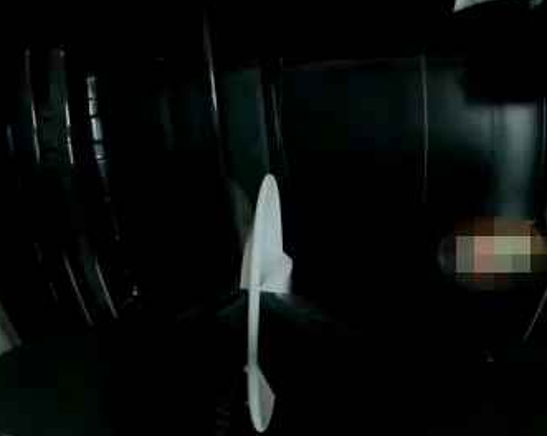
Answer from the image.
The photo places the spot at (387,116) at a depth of 0.301 m.
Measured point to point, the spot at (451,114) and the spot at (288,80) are 0.228 m apart.
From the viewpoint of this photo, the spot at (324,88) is 0.309 m away.
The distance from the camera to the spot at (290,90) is 0.322 m.
